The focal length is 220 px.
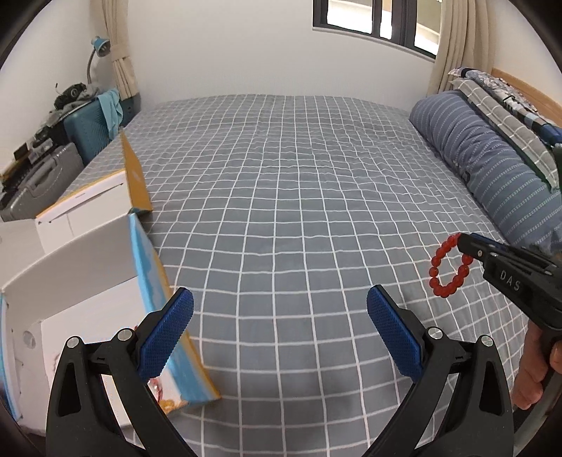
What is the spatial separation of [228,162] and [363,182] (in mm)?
360

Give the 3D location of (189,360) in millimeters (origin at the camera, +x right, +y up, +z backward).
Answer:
(-92, -133, -178)

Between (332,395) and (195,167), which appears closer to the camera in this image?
(332,395)

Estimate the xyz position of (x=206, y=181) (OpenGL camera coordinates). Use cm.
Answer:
(-17.7, 12.1, -49.5)

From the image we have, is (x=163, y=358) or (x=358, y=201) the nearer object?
(x=163, y=358)

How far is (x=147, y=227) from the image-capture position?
377 millimetres

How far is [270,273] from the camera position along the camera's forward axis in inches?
12.39

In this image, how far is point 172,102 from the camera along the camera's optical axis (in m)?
0.889

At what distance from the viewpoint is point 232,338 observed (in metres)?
0.243

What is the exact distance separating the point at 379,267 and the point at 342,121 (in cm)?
68.9

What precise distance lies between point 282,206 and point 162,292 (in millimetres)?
280

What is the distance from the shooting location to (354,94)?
0.904 meters

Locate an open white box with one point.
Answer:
(81, 281)

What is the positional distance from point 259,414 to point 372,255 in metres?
0.294

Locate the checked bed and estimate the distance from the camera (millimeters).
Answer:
(281, 197), 450 millimeters

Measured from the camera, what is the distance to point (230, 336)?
0.244 m

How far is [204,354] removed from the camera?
0.225m

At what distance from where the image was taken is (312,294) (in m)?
0.289

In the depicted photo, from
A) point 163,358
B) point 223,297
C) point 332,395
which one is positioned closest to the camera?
point 163,358
